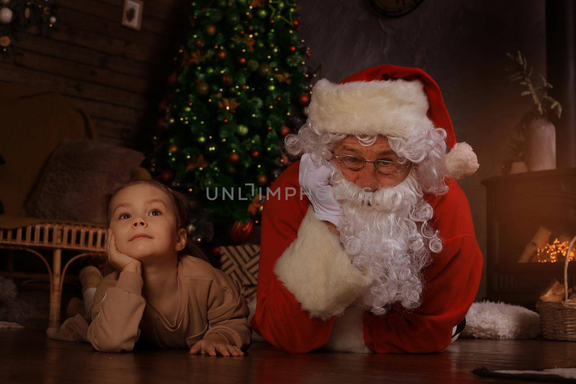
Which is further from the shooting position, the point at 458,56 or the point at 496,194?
the point at 458,56

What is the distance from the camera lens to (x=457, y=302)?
61.2 inches

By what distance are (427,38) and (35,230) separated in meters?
3.20

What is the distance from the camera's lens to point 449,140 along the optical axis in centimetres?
161

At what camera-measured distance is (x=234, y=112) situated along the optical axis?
385cm

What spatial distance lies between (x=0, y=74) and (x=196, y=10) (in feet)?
4.58

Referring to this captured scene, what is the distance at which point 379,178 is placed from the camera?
5.03ft

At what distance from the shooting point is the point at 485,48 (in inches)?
166

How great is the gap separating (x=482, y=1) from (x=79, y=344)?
3846 millimetres

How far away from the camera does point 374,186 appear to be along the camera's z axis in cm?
152

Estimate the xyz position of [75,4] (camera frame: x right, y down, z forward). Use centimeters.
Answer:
(-155, -137, 405)

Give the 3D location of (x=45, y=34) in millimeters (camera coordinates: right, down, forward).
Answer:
(-1704, -1108, 3906)

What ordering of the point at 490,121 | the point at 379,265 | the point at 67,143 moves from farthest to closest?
the point at 490,121, the point at 67,143, the point at 379,265

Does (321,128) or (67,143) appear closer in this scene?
(321,128)

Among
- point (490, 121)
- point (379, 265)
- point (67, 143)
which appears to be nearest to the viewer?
point (379, 265)

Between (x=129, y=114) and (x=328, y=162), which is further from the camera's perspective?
(x=129, y=114)

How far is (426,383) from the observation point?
978 millimetres

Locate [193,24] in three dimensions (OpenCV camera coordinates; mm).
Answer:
(-687, -1215, 4027)

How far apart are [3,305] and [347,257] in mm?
1820

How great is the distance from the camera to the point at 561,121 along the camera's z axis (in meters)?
3.53

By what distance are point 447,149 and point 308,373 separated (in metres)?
1.20

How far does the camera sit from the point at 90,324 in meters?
1.67

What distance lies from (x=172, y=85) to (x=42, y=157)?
3.47 feet
